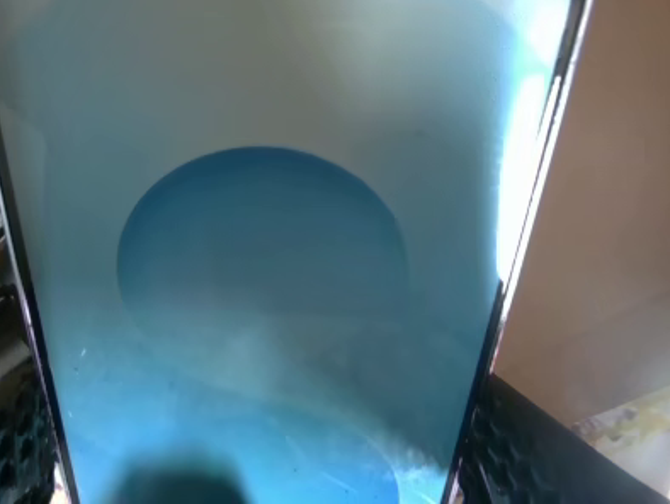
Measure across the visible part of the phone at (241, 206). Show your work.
Real span: about 7.3 cm
Edges: (2, 206), (533, 206)
Apparent span = 533 - 2 = 531 px
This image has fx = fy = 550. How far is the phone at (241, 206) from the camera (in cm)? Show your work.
Depth = focal length * real span / apparent span = 550 * 7.3 / 531 = 7.6 cm
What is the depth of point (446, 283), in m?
0.080
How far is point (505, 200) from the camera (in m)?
0.074
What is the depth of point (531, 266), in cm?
85.9
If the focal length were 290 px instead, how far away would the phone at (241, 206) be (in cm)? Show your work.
Depth = focal length * real span / apparent span = 290 * 7.3 / 531 = 4.0 cm
